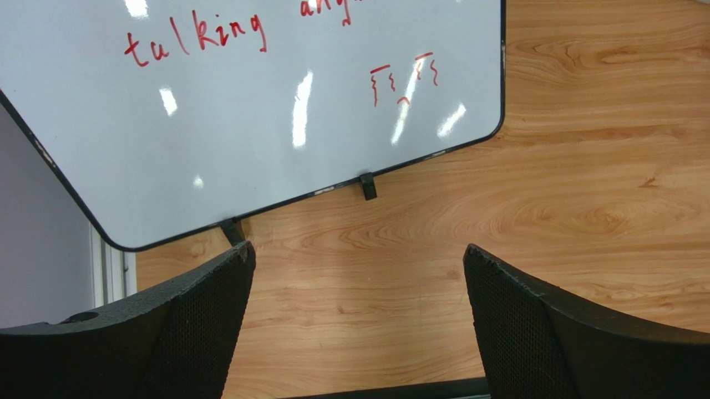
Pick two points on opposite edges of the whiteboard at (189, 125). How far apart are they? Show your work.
Actual span ≈ 43.2 cm
Edges: (20, 125), (499, 125)
Span in the image = 499 - 20 = 479 px
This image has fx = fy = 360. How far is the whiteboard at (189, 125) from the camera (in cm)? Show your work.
Depth = focal length * actual span / span in the image = 360 * 43.2 / 479 = 32.5 cm
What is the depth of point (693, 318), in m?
0.42
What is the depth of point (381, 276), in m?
0.40
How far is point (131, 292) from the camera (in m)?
0.40
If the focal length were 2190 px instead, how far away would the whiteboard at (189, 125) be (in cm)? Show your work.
Depth = focal length * actual span / span in the image = 2190 * 43.2 / 479 = 197.5 cm
